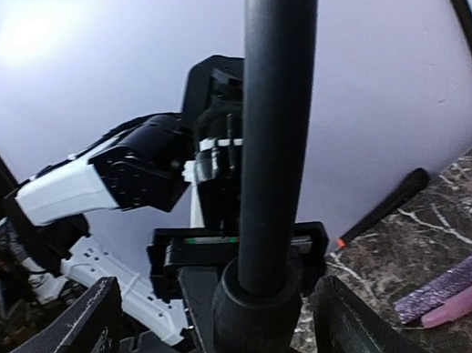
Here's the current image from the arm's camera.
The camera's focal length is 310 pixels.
toward the pink-purple microphone at x=470, y=281, the camera-relative depth direction for the thin black pole at x=275, y=99: farther
The pink-purple microphone at x=470, y=281 is out of line with the gripper, and to fix that it must be moved in the image to the left.
best vertical move in the frame to get closer to the pink-purple microphone at x=470, y=281: down
For the pink-purple microphone at x=470, y=281 to get to the thin black pole at x=275, y=99, it must be dragged across the image to the left.
Toward the thin black pole at x=275, y=99, the pink-purple microphone at x=470, y=281 must move in the image in this vertical direction: up.
